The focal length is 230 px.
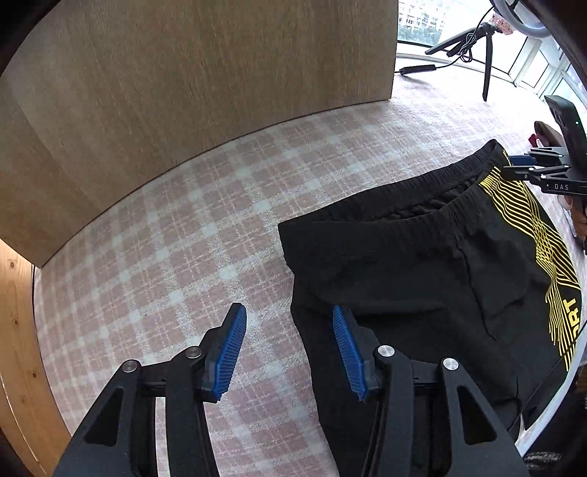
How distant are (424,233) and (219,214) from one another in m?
0.158

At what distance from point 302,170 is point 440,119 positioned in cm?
21.1

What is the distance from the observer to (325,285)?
14.3cm

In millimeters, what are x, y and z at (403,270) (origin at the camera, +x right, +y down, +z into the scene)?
(81, 17, 148)

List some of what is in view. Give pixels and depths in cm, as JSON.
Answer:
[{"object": "tall wooden board", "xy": [183, 92], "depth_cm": 12.9}, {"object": "pink plaid tablecloth", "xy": [183, 257], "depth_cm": 15.5}]

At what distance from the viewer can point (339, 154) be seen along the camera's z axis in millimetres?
183

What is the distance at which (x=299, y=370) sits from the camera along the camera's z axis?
0.420 ft

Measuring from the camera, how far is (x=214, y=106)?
152 millimetres

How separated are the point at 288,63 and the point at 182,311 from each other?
0.215 metres

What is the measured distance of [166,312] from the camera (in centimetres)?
14.2

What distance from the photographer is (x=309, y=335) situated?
5.28 inches

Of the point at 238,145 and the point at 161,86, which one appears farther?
the point at 238,145

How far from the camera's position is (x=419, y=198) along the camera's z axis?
0.163 meters

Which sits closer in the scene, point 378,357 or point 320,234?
point 378,357

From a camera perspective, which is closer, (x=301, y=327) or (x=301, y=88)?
(x=301, y=327)

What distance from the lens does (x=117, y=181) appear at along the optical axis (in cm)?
15.6

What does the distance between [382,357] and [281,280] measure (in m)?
0.087

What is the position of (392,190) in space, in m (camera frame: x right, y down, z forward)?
(0.080, -0.046, 0.163)
